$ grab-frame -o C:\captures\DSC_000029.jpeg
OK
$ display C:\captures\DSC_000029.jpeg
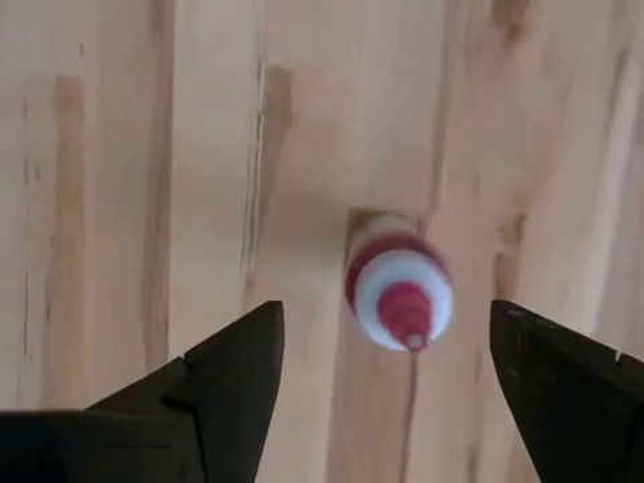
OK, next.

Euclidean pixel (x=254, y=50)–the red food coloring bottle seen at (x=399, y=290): 146mm
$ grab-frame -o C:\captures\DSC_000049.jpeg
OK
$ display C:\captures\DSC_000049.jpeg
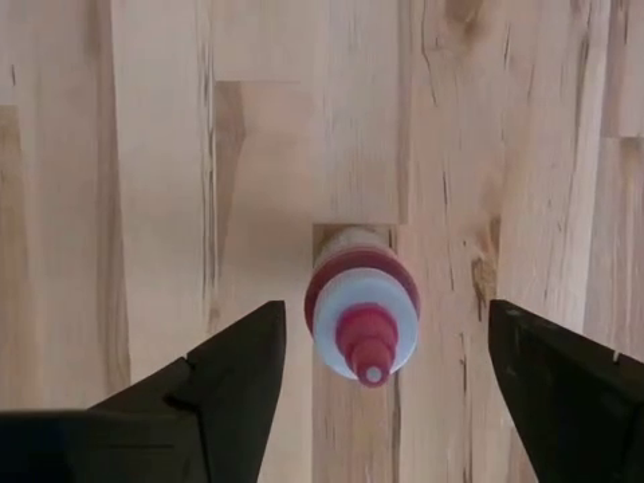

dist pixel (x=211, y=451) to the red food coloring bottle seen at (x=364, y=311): 49mm
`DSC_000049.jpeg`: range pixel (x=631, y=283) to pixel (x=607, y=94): 89mm
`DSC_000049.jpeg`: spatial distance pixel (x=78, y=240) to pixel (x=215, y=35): 111mm
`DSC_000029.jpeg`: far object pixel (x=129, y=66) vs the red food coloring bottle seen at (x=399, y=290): pixel (x=129, y=66)
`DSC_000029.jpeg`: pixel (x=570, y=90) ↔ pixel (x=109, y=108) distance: 219mm
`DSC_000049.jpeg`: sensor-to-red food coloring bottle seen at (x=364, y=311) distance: 103mm
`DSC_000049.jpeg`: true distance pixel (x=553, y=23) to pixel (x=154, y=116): 181mm
